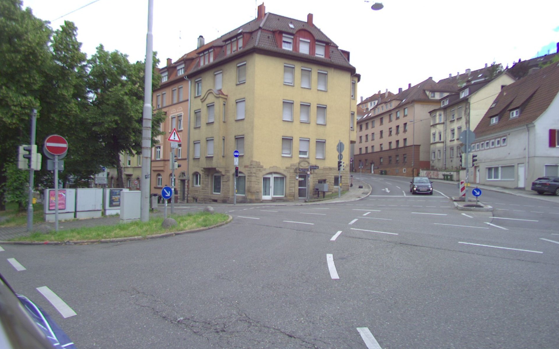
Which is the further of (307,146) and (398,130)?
(398,130)

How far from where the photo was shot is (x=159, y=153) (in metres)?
36.6

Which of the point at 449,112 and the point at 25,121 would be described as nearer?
the point at 25,121

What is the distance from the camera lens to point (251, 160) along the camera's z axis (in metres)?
25.1

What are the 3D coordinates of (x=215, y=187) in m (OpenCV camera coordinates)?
(-6.50, 1.24, 29.62)

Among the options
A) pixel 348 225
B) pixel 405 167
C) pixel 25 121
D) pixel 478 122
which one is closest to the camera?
pixel 348 225

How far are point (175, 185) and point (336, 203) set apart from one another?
65.0ft

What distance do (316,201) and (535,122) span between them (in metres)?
21.6

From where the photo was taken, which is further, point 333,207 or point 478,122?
point 478,122

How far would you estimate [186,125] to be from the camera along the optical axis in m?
32.1

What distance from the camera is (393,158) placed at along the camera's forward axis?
6096 centimetres

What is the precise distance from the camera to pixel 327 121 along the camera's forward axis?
92.3ft

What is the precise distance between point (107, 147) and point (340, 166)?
1716cm

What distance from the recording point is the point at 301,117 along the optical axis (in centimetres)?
2727

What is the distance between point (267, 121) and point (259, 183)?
211 inches

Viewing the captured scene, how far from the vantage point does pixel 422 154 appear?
54.1 m

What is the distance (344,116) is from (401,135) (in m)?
34.3

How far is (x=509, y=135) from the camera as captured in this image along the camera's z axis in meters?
30.4

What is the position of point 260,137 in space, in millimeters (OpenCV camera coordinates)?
(-1661, -3141, 25412)

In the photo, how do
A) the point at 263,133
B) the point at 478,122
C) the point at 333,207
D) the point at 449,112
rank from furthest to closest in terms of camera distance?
the point at 449,112 → the point at 478,122 → the point at 263,133 → the point at 333,207

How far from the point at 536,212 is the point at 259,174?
18.0 m

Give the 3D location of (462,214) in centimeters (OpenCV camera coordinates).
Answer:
(797, 170, 1284)

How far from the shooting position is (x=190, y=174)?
31359 millimetres
